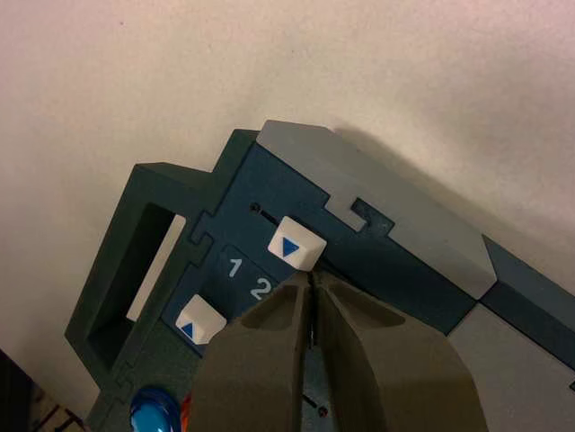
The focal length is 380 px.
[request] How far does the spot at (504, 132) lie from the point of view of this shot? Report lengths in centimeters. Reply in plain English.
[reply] The spot at (504, 132) sits about 19.2cm away.
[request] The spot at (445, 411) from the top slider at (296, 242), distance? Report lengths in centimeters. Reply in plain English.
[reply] 7.7cm
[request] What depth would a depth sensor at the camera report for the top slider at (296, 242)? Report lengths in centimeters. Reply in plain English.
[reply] The depth is 13.6cm.
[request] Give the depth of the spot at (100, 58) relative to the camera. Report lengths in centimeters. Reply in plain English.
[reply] Around 28.3cm.
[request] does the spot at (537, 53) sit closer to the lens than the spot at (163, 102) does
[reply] yes
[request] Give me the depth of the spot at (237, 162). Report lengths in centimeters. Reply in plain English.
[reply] I'd estimate 15.4cm.
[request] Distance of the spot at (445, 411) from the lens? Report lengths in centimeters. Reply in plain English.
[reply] Its depth is about 6.9cm.
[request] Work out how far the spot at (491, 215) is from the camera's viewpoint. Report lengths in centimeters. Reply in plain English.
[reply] Depth: 20.0cm.
